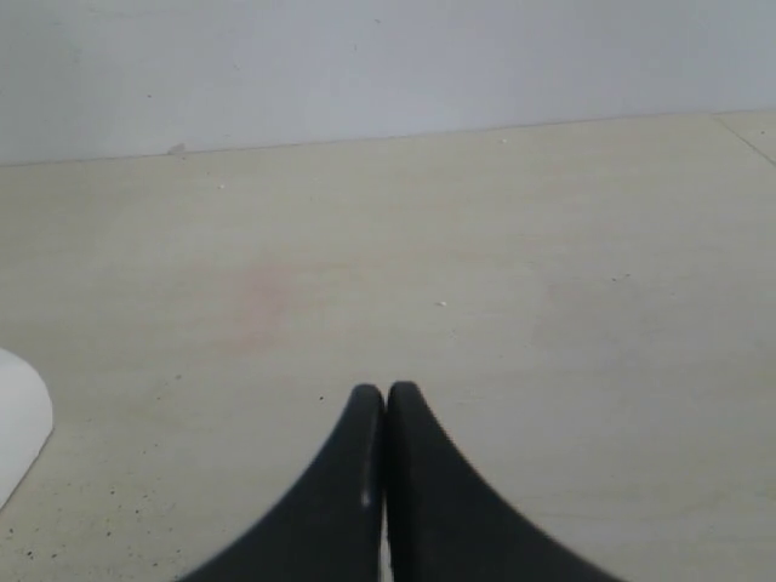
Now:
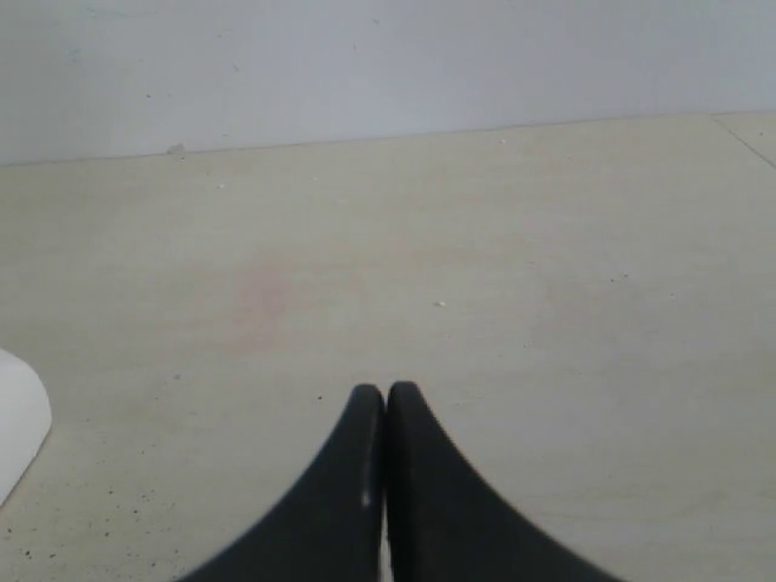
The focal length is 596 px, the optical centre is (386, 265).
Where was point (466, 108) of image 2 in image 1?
[466, 108]
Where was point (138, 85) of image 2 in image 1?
[139, 85]
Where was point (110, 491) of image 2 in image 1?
[112, 491]
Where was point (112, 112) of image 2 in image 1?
[112, 112]
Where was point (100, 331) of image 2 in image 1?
[101, 332]
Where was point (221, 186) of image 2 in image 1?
[222, 186]
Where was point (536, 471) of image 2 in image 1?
[536, 471]
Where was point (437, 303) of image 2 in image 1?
[437, 303]
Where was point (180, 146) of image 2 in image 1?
[180, 146]
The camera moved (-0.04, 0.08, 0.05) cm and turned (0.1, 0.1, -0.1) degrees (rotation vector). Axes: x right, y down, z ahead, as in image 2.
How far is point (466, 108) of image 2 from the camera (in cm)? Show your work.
Same point in image 1: (466, 108)
Lens distortion: small
Corrected for the turn = (466, 108) rotated by (-0.1, -0.1, 0.1) degrees = (465, 109)
Parallax in x = 465 - 466 = -1 px, too small to triangulate
Depth by eye: about 65.7 cm
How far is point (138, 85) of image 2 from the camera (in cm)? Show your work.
Same point in image 1: (139, 85)
Lens distortion: small
Corrected for the turn = (139, 85) rotated by (-0.1, -0.1, 0.1) degrees = (138, 86)
Parallax in y = 86 - 85 = 1 px, too small to triangulate
Depth by eye: about 61.8 cm
